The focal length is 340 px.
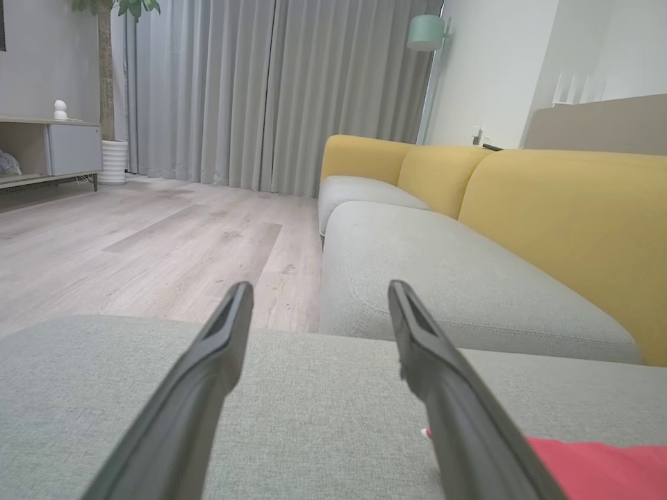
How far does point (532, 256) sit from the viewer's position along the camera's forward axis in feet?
3.466

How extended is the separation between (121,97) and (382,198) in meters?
2.994

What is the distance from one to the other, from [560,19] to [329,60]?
2168 mm

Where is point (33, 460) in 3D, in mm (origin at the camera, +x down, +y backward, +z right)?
(133, -192, -189)

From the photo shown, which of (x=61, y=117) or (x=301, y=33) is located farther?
(x=301, y=33)

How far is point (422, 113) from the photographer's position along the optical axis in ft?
11.518

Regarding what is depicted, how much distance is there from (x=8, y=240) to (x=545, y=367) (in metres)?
1.962

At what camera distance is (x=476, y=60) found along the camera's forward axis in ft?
7.906

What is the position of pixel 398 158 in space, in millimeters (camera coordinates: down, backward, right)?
(-718, -2731, 508)

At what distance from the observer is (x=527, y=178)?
117.4cm

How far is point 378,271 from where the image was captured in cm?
69.5

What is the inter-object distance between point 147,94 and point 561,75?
3400mm

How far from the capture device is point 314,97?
133.89 inches

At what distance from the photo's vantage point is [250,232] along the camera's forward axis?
6.771 feet

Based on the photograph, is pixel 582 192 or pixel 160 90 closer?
pixel 582 192

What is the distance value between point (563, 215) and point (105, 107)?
3.206m

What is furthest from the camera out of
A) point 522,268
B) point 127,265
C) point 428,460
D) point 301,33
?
point 301,33

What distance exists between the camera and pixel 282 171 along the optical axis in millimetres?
3566

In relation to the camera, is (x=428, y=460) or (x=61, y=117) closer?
(x=428, y=460)

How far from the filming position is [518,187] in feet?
3.957

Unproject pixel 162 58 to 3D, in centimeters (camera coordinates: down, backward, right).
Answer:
(-183.6, -320.5, -163.1)

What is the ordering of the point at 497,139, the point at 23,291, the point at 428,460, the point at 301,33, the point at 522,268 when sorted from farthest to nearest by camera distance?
1. the point at 301,33
2. the point at 497,139
3. the point at 23,291
4. the point at 522,268
5. the point at 428,460

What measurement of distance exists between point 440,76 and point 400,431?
344.2 centimetres
